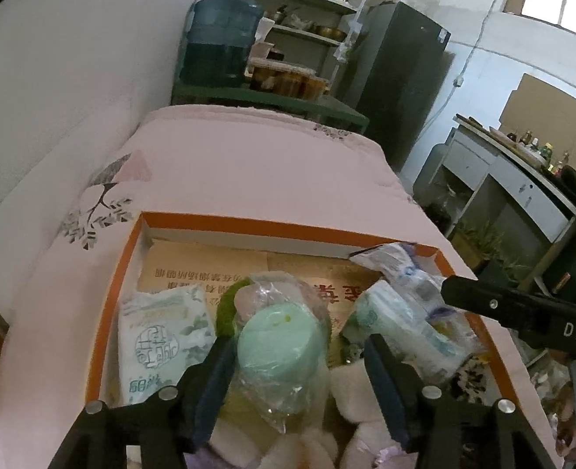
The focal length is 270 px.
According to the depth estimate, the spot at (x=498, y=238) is 116.8 centimetres from the camera.
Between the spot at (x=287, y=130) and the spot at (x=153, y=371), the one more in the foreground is the spot at (x=153, y=371).
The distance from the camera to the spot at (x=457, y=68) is 163.2 centimetres.
